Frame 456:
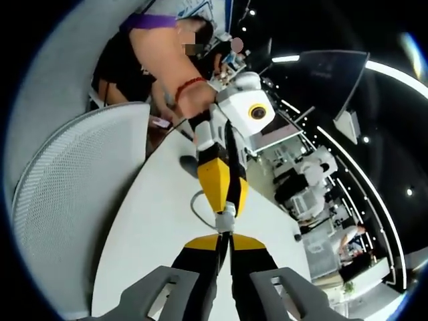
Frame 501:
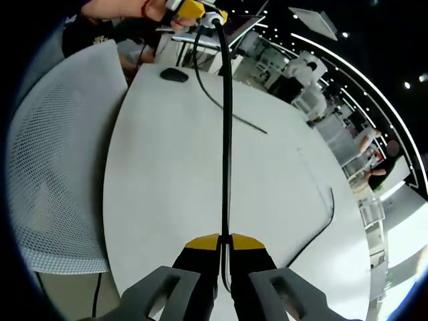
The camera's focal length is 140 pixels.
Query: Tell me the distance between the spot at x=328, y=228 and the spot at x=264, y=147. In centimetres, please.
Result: 34
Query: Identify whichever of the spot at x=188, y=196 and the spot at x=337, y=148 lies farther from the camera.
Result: spot at x=337, y=148
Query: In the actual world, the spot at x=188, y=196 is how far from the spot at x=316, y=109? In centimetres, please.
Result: 308
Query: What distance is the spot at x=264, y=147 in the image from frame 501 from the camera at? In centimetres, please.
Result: 38
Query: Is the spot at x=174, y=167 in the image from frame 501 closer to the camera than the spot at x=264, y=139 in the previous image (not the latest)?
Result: Yes.
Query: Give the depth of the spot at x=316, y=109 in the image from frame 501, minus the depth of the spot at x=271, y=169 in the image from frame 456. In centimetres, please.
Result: -215
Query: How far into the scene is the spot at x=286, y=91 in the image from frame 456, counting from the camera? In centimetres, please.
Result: 399
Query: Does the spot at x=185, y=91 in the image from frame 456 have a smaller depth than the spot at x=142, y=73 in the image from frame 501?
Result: Yes.
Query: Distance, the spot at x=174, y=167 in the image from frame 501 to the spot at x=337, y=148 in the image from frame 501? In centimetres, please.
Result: 118
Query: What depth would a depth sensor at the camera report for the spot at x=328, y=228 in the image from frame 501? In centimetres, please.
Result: 32
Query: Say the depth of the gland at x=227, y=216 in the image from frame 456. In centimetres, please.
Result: 12
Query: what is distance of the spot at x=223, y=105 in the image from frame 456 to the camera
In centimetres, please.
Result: 17
